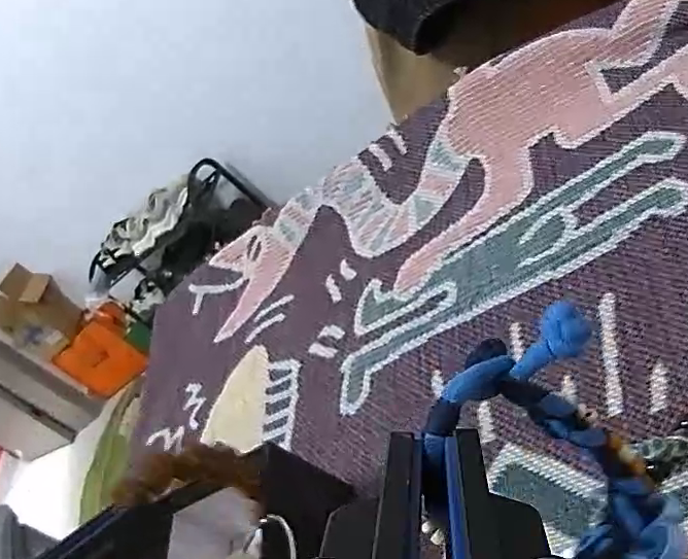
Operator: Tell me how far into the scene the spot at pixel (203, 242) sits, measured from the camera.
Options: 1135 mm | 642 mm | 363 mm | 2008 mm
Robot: 2008 mm
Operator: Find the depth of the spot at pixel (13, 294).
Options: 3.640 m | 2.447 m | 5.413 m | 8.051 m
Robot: 2.447 m
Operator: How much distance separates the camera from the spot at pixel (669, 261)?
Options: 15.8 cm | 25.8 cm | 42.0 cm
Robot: 25.8 cm
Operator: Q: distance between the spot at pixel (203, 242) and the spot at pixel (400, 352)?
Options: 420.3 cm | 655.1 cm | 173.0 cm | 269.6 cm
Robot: 173.0 cm
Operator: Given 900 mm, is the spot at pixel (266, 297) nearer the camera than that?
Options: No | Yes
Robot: Yes
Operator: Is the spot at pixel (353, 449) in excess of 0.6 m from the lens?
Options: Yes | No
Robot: No
